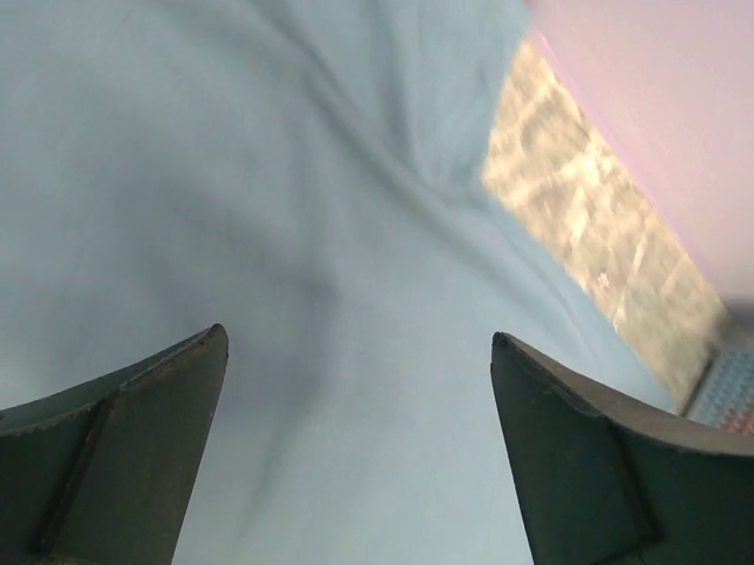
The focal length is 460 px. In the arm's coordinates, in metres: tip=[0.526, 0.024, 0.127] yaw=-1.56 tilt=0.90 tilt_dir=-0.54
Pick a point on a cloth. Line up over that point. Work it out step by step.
Cloth: pixel (257, 167)
Where the gripper would land: (247, 291)
Offset right in the image ~ 0.006 m
Offset up in the image ~ 0.064 m
Image right, in the arm's axes = (cos(yaw), sin(yaw)) = (cos(-1.56), sin(-1.56)) = (0.011, -1.000)
Image up, in the arm's axes = (-sin(yaw), cos(yaw)) = (1.000, 0.011)
Move = offset right * image right + offset up * image up = 0.006 * (0.011, -1.000) + 0.064 * (1.000, 0.011) = (0.064, -0.005) m
Goal = tip + move = (0.526, 0.024) + (0.064, -0.005) = (0.590, 0.019) m
Distance to move = sqrt(0.064**2 + (-0.005)**2) = 0.064 m
Lined up to begin with (within 0.02 m)? 0.064 >= 0.02, so no
